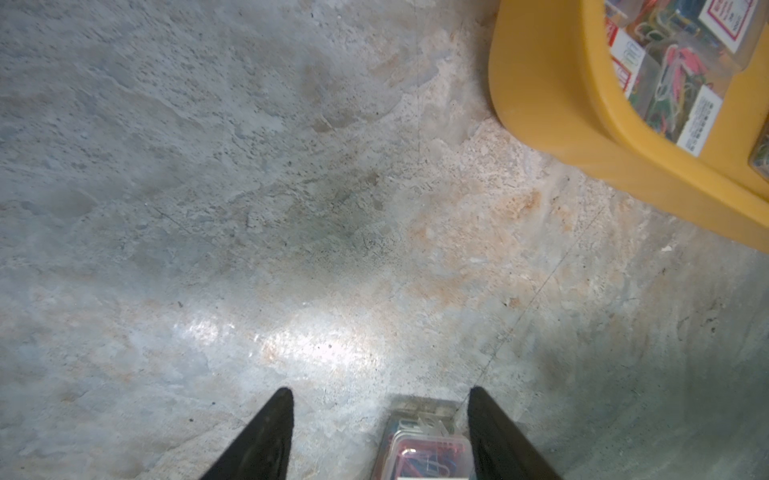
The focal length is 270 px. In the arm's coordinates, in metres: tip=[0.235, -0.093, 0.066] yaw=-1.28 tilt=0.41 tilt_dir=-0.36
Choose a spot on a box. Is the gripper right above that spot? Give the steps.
Box: pixel (425, 451)
Spot straight below the gripper: (353, 325)
Offset right in the image ≈ 0.041 m
Offset up in the image ≈ -0.075 m
Image right, in the arm's axes = (cos(yaw), sin(yaw)) = (cos(-1.28), sin(-1.28)) = (0.287, -0.958)
Image up, in the arm's axes = (-sin(yaw), cos(yaw)) = (0.958, 0.287)
Move = offset right · image right + offset up · image up = 0.041 · (0.287, -0.958) + (-0.075) · (0.958, 0.287) = (-0.060, -0.061) m
Target = tip + move = (0.235, -0.093) + (-0.060, -0.061) = (0.175, -0.154) m
Length of the move = √((-0.060)² + (-0.061)²) = 0.086 m
Lined up (within 0.02 m)? 0.086 ≥ 0.02, so no
